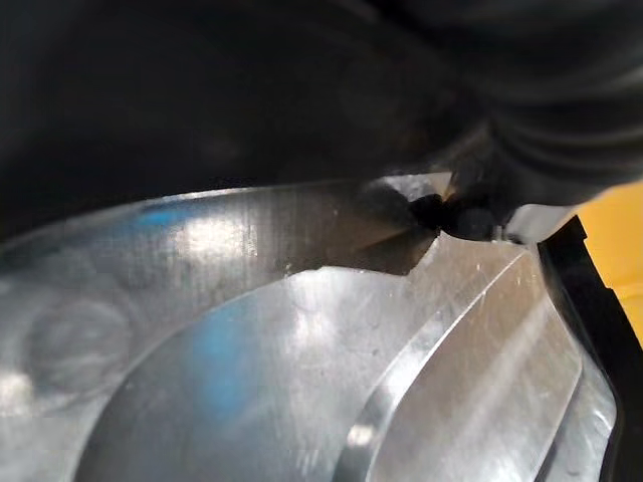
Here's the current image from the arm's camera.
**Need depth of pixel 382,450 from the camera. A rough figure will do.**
0.09 m

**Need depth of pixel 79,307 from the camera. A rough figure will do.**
0.06 m

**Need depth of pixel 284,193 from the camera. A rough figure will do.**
0.08 m

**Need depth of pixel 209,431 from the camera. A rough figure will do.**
0.07 m

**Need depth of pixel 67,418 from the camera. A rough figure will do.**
0.06 m

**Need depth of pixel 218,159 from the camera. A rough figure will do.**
0.06 m

